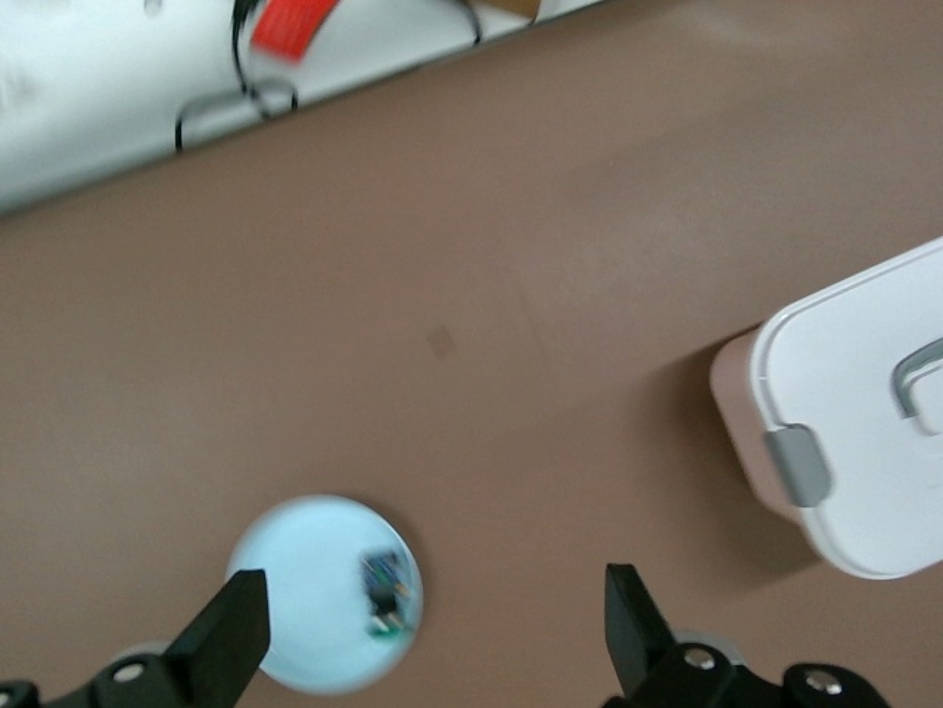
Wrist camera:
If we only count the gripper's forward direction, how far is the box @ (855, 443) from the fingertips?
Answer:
around 29.0cm
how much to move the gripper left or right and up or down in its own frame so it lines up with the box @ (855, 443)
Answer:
right: 31.5cm, then down: 3.0cm
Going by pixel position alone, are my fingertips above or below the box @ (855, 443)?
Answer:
below
